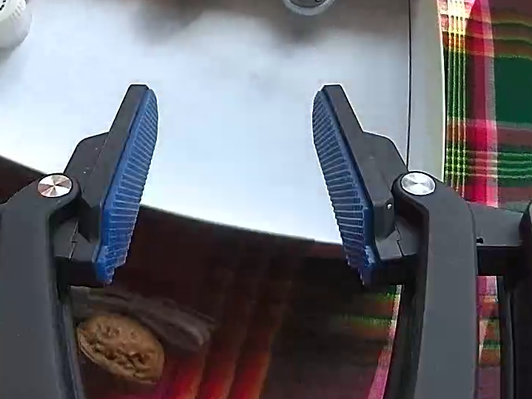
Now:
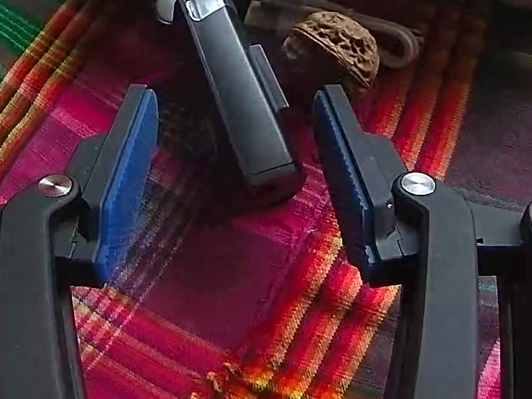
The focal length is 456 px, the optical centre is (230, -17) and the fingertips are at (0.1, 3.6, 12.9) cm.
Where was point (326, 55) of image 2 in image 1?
[102, 373]
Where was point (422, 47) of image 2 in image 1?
[215, 333]
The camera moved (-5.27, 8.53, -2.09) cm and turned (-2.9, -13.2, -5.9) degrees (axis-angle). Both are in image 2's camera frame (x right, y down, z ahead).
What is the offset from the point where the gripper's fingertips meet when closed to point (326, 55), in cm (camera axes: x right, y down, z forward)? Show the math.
Match in image 1: (102, 373)
Lens distortion: too large to triangulate
Estimated depth: about 12.7 cm
Right of the camera = (x - centre x) * depth / focal length = (326 - 230) * 12.7 / 456 = 2.7 cm
Down from the camera = (y - centre y) * depth / focal length = (55 - (-17)) * 12.7 / 456 = 2.0 cm
Offset = (right, down, depth) - fingertips = (2.7, 2.0, 12.7) - (0.1, 3.6, 12.9) = (2.6, -1.6, -0.2) cm
Between the fingers? maybe
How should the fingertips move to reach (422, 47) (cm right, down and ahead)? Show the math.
Match in image 1: (215, 333)
Lens distortion: too large to triangulate
Estimated depth: about 14.7 cm
Right of the camera: about 6.7 cm
Down from the camera: about 2.2 cm
Offset = (right, down, depth) - fingertips = (6.7, 2.2, 14.7) - (0.1, 3.6, 12.9) = (6.6, -1.4, 1.8) cm
Between the fingers? no
